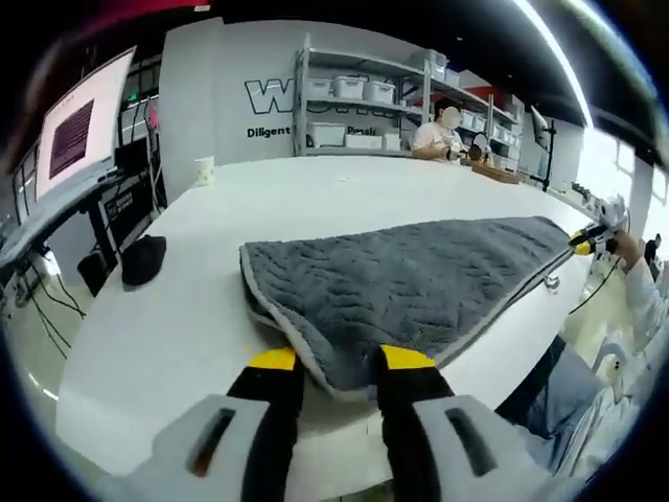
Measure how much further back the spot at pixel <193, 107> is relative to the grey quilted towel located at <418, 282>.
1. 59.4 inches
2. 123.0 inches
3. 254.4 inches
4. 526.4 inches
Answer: 1.
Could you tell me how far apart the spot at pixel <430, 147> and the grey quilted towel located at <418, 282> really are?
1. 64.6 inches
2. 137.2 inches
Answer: 1.
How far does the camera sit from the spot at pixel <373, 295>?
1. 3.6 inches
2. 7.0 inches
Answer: 2.
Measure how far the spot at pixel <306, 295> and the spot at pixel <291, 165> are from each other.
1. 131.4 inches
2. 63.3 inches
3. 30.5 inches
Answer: 3.
